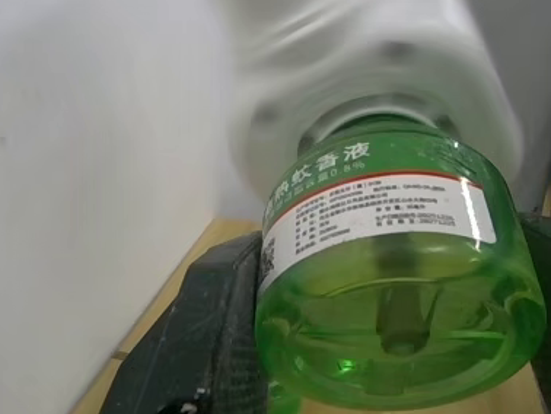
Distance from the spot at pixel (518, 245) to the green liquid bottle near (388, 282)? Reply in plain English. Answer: roughly 1.9 cm
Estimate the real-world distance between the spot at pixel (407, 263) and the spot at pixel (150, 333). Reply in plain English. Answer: Around 3.3 cm.
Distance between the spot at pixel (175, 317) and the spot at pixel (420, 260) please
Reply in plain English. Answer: Looks like 3.1 cm.
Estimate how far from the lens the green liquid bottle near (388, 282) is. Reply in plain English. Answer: About 7.2 cm.
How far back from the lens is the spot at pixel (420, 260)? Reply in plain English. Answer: 7.1 cm from the camera.
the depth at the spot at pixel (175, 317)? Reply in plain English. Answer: The depth is 7.2 cm.
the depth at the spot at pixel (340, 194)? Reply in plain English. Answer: I'd say 7.9 cm.
